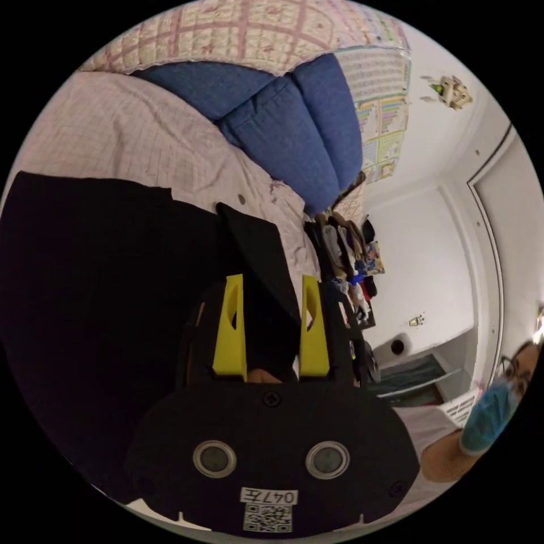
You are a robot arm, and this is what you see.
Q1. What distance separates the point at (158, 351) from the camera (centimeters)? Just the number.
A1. 17.1

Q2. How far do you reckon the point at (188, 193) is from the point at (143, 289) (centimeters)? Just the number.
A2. 26.6

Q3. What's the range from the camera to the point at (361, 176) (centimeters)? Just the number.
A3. 150.0

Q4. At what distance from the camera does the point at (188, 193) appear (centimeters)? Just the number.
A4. 32.0

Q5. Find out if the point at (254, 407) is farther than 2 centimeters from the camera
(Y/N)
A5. Y.

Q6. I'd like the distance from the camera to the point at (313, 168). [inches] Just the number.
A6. 36.5

